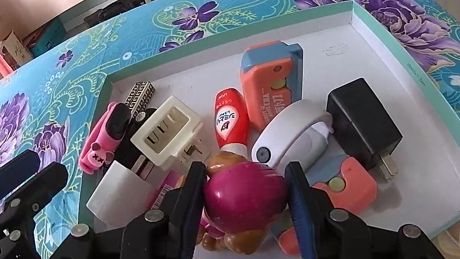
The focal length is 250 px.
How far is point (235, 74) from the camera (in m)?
0.244
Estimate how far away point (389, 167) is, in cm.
13.2
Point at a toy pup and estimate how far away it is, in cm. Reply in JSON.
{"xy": [244, 201], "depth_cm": 9.4}
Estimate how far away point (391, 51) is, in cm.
20.1
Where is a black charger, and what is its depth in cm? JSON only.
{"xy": [362, 118], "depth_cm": 14.2}
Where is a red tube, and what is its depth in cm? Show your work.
Pixel: (229, 119)
Edge pixels: (214, 123), (249, 122)
Span in pixels = √((249 − 214)² + (123 − 122)²) = 35 px
Actual span ≈ 2.7 cm
Distance from the camera = focal length × actual span / span in pixels = 250 × 2.7 / 35 = 19.3 cm
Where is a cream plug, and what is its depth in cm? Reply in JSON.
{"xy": [166, 130], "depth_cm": 18.7}
